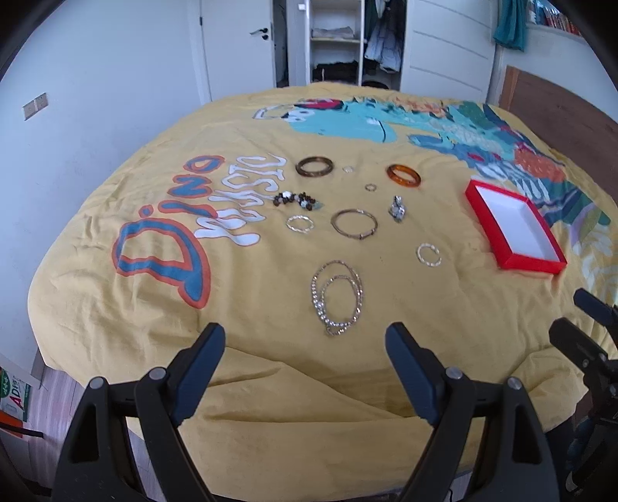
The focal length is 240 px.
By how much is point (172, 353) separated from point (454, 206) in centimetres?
50.0

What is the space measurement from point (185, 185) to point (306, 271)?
0.326 meters

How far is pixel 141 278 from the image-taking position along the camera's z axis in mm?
266

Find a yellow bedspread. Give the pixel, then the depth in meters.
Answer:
(270, 386), 0.191 meters

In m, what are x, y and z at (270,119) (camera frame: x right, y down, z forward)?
(-0.115, -0.459, 0.667)

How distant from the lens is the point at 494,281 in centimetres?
27.3

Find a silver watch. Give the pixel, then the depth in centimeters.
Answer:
(397, 209), 37.4 centimeters

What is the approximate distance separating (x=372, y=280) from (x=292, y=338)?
0.118m

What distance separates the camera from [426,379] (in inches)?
2.64

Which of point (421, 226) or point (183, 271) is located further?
point (421, 226)

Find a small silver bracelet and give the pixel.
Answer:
(298, 224)

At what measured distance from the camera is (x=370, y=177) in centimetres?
43.9

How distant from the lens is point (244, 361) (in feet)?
0.682

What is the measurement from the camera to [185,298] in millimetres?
256

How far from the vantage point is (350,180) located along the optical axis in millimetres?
434

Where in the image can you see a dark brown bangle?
(314, 167)

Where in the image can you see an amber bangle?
(404, 177)

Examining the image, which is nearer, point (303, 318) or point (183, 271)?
point (303, 318)

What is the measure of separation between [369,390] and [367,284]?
123mm

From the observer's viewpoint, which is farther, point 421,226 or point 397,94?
point 397,94

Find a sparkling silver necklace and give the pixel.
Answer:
(337, 296)

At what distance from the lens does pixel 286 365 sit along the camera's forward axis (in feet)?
0.683

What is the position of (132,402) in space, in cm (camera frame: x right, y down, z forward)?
(-6.0, 4.9, 5.4)
